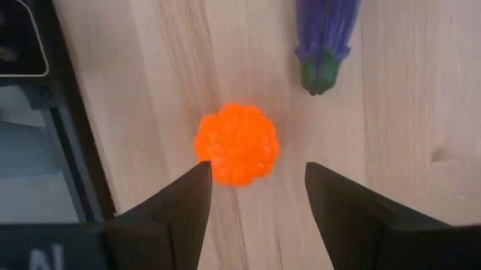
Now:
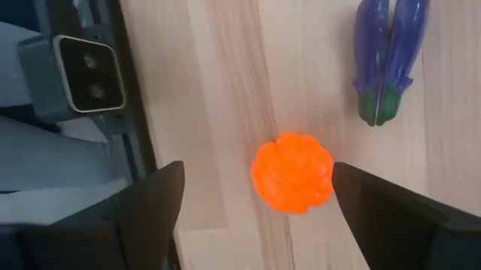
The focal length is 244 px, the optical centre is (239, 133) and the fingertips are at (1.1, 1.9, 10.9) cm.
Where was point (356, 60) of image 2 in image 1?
[298, 28]
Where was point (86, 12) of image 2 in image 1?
out of view
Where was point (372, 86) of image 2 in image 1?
[312, 54]
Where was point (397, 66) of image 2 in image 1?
[335, 34]
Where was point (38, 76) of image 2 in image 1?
out of view
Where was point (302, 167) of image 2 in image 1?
[244, 138]
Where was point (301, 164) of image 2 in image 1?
[243, 135]
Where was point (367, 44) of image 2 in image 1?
[307, 10]
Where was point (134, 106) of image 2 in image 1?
[63, 76]
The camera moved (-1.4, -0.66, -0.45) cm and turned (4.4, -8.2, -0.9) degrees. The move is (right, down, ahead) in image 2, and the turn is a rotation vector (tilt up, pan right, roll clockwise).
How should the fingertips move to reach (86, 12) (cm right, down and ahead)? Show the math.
In image 1: out of view, so can't triangulate
Depth ≈ 16.6 cm
Right of the camera ≈ -10.5 cm
Down from the camera ≈ -8.4 cm
From the fingertips = (right, down, depth) − fingertips = (-10.5, -8.4, 16.6) − (1.1, 1.9, 10.9) = (-11.6, -10.3, 5.7) cm
Between the fingers? no
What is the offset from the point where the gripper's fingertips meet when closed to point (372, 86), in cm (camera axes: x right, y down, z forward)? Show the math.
In image 1: (312, 54)
Lens distortion: small
With the camera's turn undone = (312, 54) rotated by (-4.4, 8.2, 0.9) degrees = (351, 72)
Disparity in x = 351 − 372 = -21 px
Pixels from centre = 351 − 239 = 112 px
Depth = (focal length × move right − pixels from centre × move ahead) / disparity = (244 × (-1.4) − 112 × (-0.45)) / (-21) = (-341.6 − (-50.4)) / (-21) = -291.2 / (-21) = 13.9 cm
Right of the camera = (x − centre x) × depth / focal length = (372 − 239) × 13.9 / 244 = 7.6 cm
Down from the camera = (y − centre y) × depth / focal length = (86 − 133) × 13.9 / 244 = -2.7 cm
From the fingertips = (right, down, depth) − fingertips = (7.6, -2.7, 13.9) − (1.1, 1.9, 10.9) = (6.5, -4.6, 3.0) cm
Between the fingers? no
